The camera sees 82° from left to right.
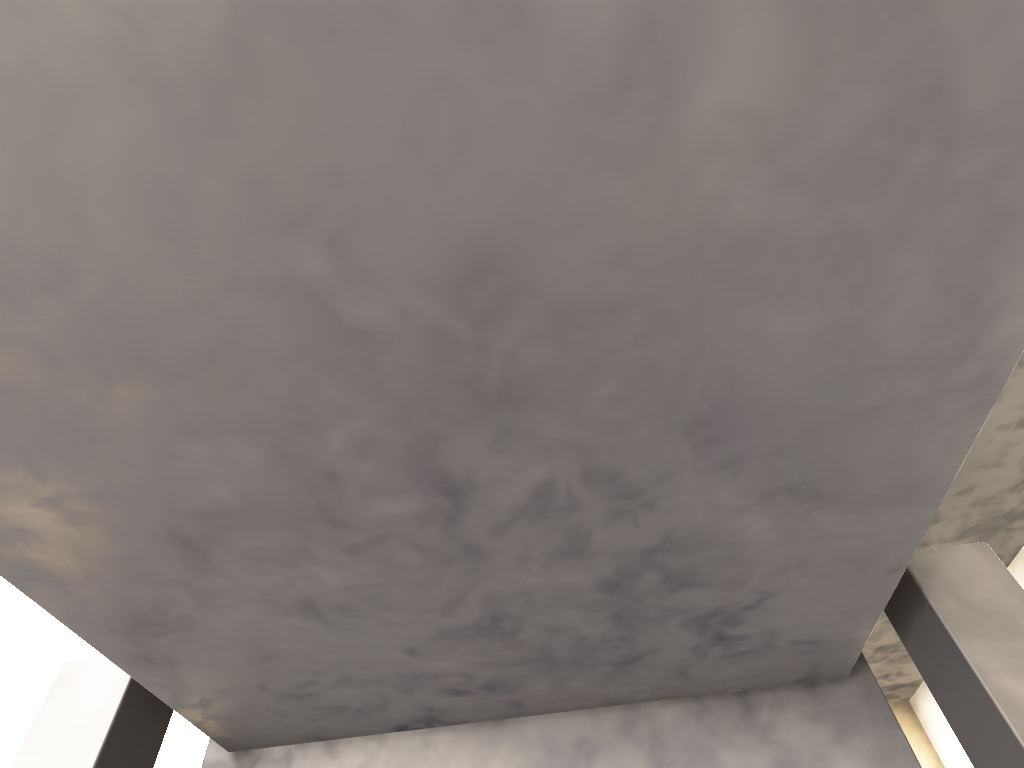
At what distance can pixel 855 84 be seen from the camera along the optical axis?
0.169 m

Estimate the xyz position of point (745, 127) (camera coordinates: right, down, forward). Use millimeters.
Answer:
(69, -76, 175)

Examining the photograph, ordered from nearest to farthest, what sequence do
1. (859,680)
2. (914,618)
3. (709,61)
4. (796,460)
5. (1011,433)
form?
1. (709,61)
2. (796,460)
3. (914,618)
4. (859,680)
5. (1011,433)

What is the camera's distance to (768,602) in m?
0.360

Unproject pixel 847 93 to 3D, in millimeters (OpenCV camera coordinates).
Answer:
(97, -84, 171)

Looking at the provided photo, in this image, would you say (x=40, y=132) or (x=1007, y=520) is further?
(x=1007, y=520)

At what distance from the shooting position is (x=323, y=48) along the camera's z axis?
155 mm

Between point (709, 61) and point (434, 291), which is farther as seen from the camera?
point (434, 291)

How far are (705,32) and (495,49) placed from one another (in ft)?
0.186

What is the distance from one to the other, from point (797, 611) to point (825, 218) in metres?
0.273

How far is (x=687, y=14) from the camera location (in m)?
0.155

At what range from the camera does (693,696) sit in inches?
17.55

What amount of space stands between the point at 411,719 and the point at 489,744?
0.201 ft

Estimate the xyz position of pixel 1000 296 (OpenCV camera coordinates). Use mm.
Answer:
(183, -33, 221)

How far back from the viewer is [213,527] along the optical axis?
28.1 cm

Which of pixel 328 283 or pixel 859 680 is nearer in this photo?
pixel 328 283

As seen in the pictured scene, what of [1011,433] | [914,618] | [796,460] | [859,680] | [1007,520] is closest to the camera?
[796,460]

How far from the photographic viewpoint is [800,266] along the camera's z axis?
207mm

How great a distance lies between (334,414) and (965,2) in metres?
0.239

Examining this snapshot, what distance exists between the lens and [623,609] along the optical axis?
35.5 centimetres

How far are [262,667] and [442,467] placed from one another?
0.221 m

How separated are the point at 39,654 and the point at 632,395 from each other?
1.508 meters

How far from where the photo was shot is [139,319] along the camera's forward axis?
0.673 ft
